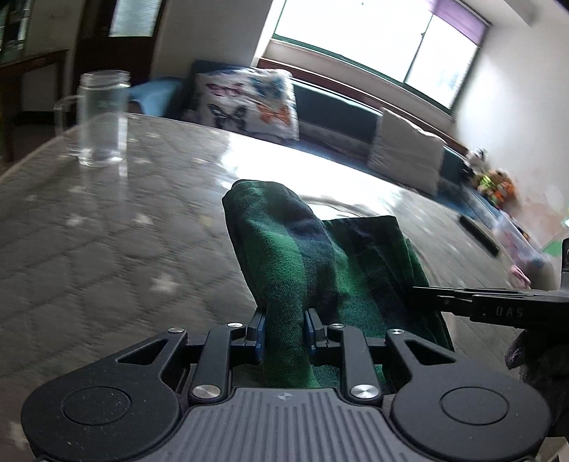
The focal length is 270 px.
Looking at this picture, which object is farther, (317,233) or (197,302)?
(197,302)

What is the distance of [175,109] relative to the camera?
58.69 inches

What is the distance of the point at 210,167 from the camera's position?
1.419ft

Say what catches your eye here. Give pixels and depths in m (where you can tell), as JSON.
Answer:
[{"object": "black remote", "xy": [479, 234], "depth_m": 0.605}, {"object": "quilted star-pattern cover", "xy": [102, 240], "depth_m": 0.247}, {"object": "clear glass mug", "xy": [102, 120]}]

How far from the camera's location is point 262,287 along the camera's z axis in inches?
6.09

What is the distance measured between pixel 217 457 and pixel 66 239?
0.30m

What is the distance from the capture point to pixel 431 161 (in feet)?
5.78

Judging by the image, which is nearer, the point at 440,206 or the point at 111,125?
the point at 111,125

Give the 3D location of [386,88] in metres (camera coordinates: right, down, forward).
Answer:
(0.978, -1.403, 2.260)

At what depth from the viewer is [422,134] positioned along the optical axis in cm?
170.2

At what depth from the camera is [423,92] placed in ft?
7.67

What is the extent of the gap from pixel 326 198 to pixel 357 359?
408mm

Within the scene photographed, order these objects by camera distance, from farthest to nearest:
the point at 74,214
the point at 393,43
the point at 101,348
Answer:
the point at 393,43, the point at 74,214, the point at 101,348

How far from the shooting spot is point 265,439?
4.3 cm

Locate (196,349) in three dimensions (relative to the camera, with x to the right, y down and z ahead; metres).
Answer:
(-0.032, 0.042, 0.088)

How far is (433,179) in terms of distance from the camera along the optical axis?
70.75 inches

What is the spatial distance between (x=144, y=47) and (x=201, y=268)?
7.788ft

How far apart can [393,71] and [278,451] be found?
2982 mm
